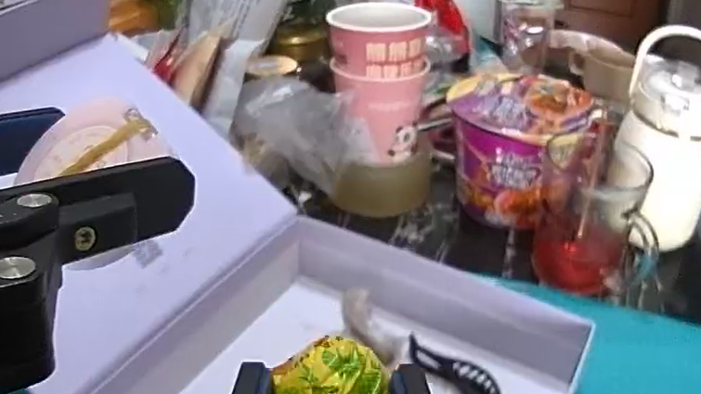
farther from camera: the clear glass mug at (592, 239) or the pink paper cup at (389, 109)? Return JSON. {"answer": "pink paper cup"}
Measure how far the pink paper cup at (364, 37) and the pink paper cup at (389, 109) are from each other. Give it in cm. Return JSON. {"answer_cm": 6.8}
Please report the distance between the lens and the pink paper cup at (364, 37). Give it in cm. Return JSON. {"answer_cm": 43.1}
